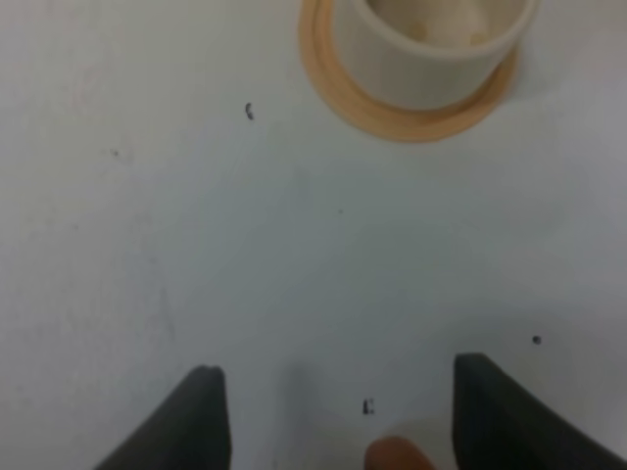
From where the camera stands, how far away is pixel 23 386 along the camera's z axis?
16.3 cm

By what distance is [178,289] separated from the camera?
0.173m

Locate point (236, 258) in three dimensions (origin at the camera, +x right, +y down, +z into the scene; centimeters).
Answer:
(-2.2, 0.6, 17.6)

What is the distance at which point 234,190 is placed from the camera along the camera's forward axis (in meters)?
0.181

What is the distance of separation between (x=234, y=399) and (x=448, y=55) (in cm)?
11.1

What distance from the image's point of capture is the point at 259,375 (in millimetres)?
170

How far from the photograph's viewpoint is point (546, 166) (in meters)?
0.193

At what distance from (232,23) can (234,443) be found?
12.9 centimetres

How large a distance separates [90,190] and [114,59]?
4.3 cm

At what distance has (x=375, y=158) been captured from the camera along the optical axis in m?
0.188

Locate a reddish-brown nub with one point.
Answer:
[397,456]

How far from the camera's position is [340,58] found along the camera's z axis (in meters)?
0.186

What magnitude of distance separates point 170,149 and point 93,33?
0.045m

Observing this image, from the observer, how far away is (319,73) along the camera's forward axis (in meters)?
0.191

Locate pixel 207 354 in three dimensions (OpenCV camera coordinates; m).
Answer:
(-0.030, 0.033, 0.170)
